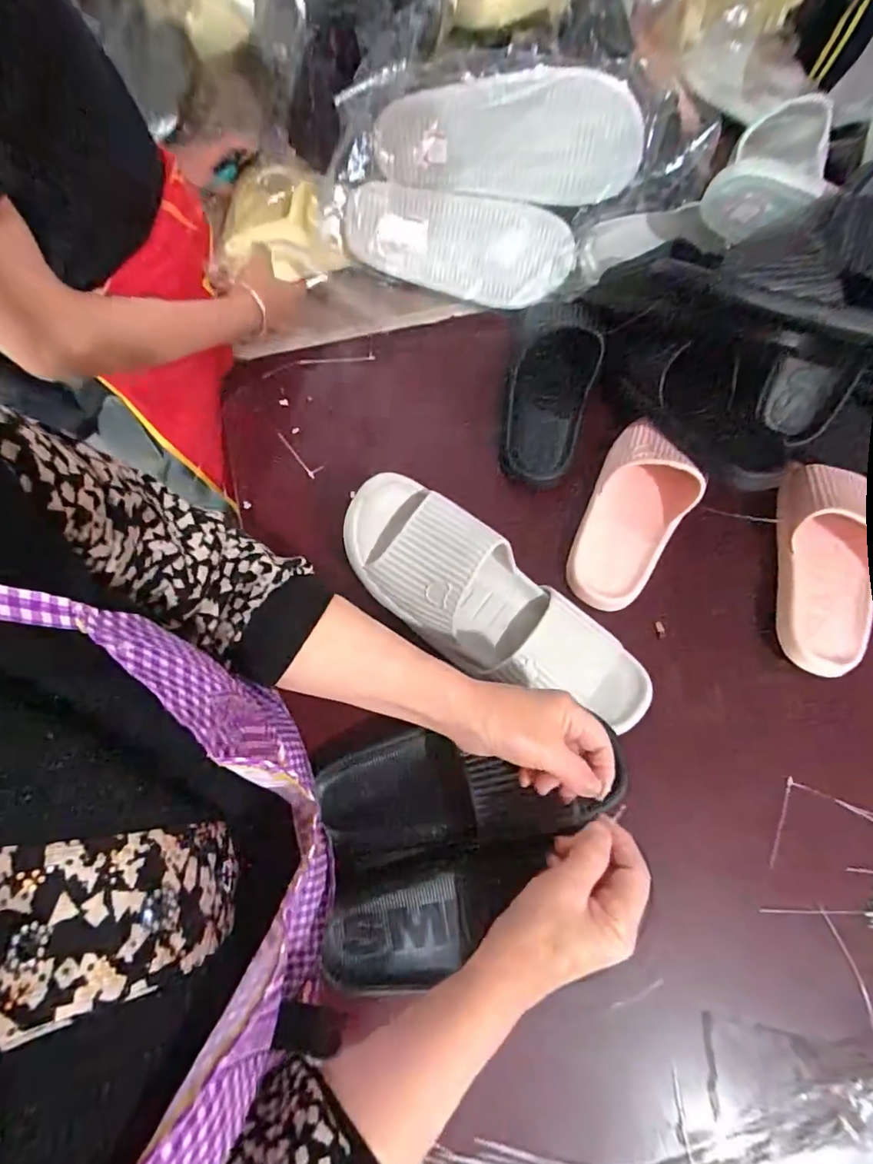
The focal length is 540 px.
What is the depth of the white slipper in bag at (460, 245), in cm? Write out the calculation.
Opposite edges: (342, 229), (574, 266)
Physical size parallel to the image plane ≈ 28.8 cm
Size in the image = √((574 − 342)² + (266 − 229)²) = 235 px
Depth = focal length × physical size ÷ size in the image = 540 × 28.8 ÷ 235 = 66.2 cm
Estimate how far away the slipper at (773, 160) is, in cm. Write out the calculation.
Opposite edges: (700, 216), (831, 128)
Physical size parallel to the image plane ≈ 19.3 cm
Size in the image = √((831 − 700)² + (216 − 128)²) = 158 px
Depth = focal length × physical size ÷ size in the image = 540 × 19.3 ÷ 158 = 66.0 cm
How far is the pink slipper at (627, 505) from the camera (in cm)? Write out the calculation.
Opposite edges: (674, 446), (577, 598)
Physical size parallel to the image plane ≈ 19.3 cm
Size in the image = √((674 − 577)² + (598 − 446)²) = 180 px
Depth = focal length × physical size ÷ size in the image = 540 × 19.3 ÷ 180 = 57.9 cm
